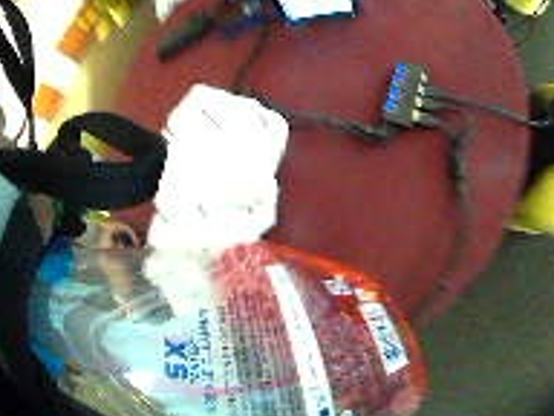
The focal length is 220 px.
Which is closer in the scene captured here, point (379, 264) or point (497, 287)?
point (379, 264)

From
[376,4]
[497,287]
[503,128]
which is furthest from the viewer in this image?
[497,287]

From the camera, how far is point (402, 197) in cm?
22.4

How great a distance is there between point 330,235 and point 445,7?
400mm

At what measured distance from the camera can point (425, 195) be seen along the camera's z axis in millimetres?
213

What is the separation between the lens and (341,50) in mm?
251

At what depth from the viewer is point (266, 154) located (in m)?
0.228

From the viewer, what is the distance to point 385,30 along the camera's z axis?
0.221 m

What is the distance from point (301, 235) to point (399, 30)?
329 millimetres

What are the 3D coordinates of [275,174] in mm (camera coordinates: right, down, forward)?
(-3, -43, 286)

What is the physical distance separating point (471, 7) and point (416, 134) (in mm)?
266

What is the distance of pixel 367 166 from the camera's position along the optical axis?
0.240 meters

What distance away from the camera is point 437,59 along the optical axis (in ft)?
0.631

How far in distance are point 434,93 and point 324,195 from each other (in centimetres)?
18.7

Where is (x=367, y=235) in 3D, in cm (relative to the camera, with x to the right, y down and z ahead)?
(10.2, 3.5, 24.2)

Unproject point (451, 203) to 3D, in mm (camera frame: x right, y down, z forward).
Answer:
(194, 7, 200)

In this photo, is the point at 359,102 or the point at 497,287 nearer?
the point at 359,102

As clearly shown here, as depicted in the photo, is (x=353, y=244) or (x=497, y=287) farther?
(x=497, y=287)

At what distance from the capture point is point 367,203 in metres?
0.242

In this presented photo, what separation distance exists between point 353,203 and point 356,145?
0.071 metres

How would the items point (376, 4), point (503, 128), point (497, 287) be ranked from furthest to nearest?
point (497, 287), point (376, 4), point (503, 128)

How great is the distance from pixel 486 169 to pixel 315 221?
0.218 m

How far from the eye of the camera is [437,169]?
0.675 ft
